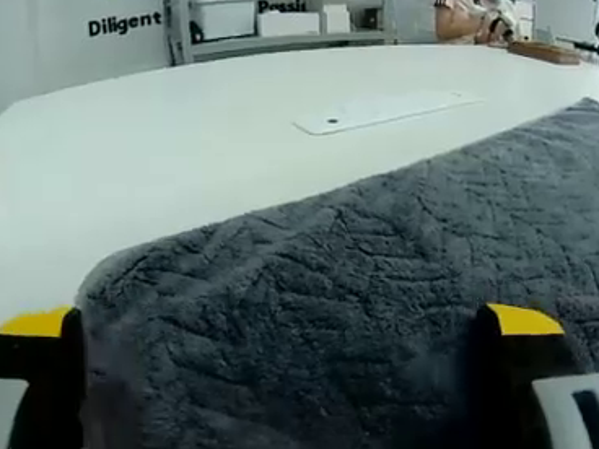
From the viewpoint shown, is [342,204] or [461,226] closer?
[461,226]

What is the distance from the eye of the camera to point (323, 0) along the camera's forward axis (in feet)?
7.185

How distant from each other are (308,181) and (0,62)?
2.534 metres

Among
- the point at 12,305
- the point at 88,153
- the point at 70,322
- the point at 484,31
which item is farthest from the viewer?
the point at 484,31

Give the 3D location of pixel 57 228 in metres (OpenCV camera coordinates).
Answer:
(-0.153, 0.010, 0.181)

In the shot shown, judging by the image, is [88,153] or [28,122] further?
[28,122]

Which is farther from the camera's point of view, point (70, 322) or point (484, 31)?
point (484, 31)

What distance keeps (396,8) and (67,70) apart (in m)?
2.383

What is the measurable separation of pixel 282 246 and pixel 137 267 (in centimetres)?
6.8

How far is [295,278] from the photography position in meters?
0.145

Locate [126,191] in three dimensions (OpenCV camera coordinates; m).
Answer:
(-0.122, -0.020, 0.221)

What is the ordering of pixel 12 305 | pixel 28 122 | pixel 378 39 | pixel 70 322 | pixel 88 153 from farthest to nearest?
pixel 378 39, pixel 28 122, pixel 88 153, pixel 12 305, pixel 70 322

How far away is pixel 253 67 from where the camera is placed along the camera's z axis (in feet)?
2.096

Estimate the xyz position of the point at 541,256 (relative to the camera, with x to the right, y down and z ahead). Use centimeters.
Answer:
(12.4, 2.2, 14.5)

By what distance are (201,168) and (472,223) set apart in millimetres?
191

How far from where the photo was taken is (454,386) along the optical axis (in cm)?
9.8

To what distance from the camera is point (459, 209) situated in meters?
0.186

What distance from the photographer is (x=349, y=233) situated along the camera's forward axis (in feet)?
0.561

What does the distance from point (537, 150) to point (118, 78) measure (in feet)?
2.594

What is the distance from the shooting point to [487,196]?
19.6 cm

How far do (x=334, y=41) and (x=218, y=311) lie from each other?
9.298ft

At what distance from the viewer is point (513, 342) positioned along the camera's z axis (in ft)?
0.255

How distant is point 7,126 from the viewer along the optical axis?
40.1cm
